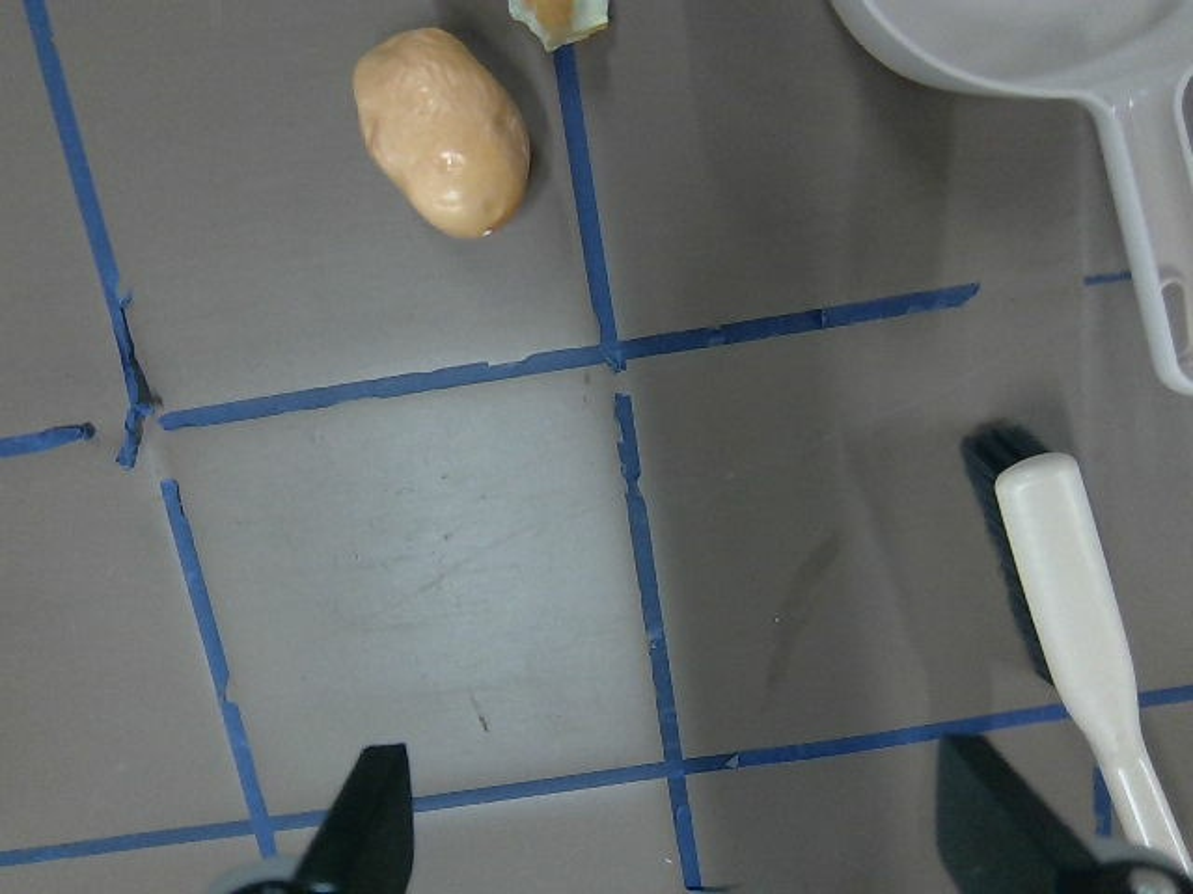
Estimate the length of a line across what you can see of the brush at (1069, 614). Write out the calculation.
Real span: about 21.8 cm
Endpoints: (1009, 427), (1145, 844)
Span in pixels = sqrt((1145 - 1009)^2 + (844 - 427)^2) = 439 px
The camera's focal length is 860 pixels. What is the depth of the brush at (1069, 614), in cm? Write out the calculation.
Distance from the camera = focal length * real span / span in pixels = 860 * 21.8 / 439 = 42.7 cm
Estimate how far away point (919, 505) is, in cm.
45.6
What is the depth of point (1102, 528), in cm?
45.9
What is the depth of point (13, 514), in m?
0.457
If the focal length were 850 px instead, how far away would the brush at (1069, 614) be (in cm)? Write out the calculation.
Distance from the camera = focal length * real span / span in pixels = 850 * 21.8 / 439 = 42.2 cm
